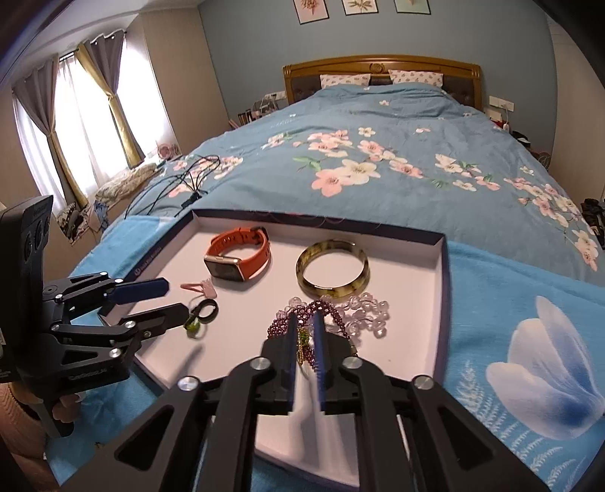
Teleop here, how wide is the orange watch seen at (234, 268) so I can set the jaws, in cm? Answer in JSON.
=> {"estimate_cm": 6.3}
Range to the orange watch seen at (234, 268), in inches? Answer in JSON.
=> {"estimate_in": 7.8}
